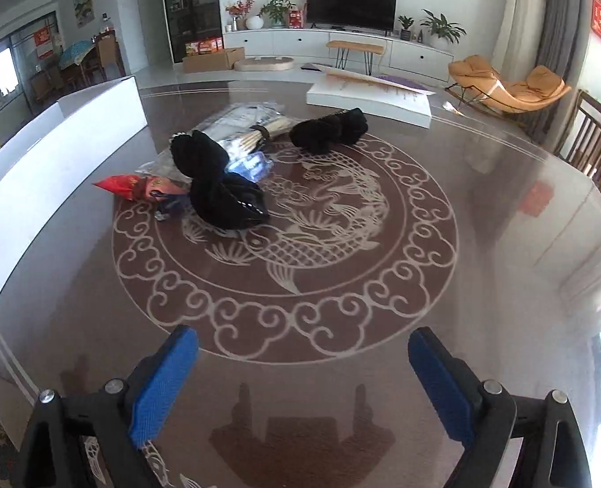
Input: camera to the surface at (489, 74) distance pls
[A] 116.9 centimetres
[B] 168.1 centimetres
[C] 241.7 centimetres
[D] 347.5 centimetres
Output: A
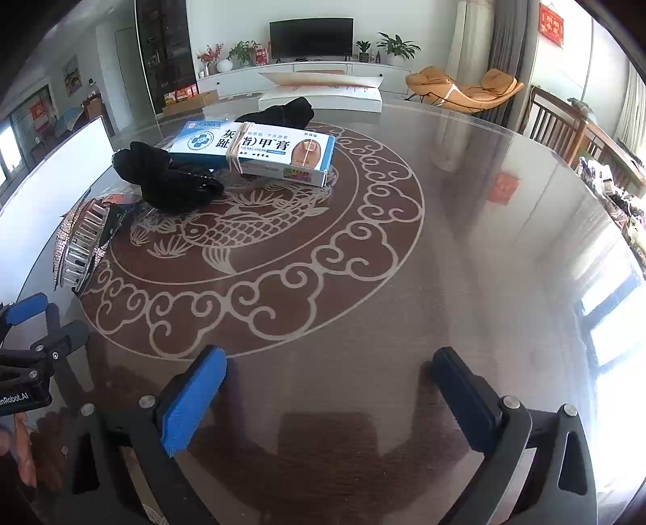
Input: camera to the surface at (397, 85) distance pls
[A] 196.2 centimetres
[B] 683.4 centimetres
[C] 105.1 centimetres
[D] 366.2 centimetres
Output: A
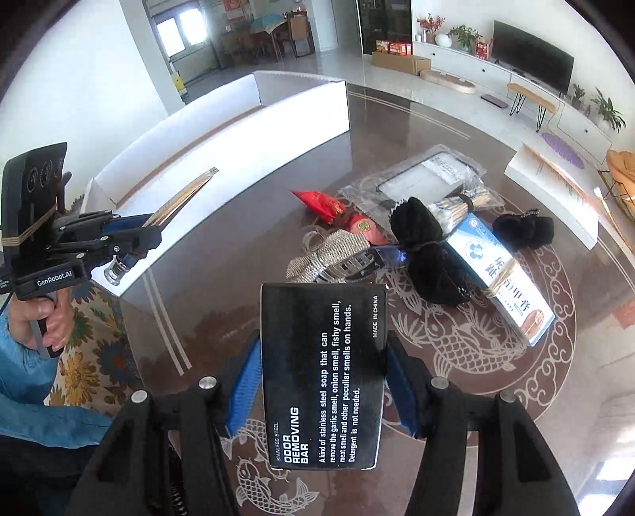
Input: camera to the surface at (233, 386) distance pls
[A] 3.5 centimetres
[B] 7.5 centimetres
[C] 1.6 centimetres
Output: B
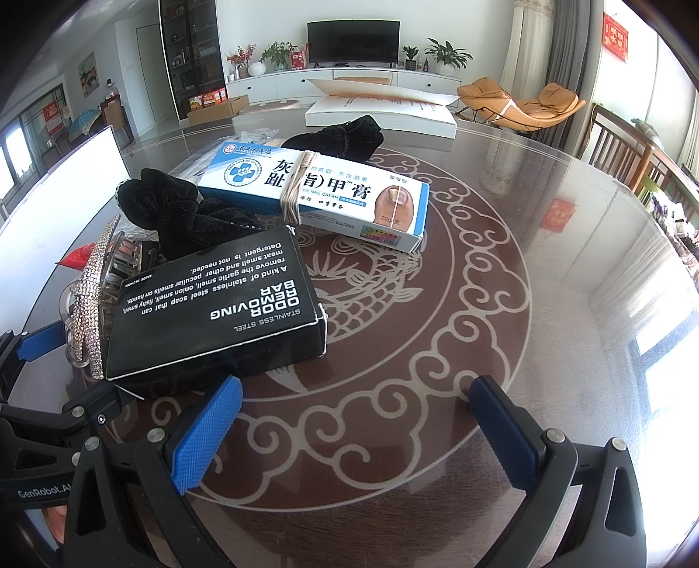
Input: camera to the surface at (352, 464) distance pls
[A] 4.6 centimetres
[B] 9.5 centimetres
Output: B
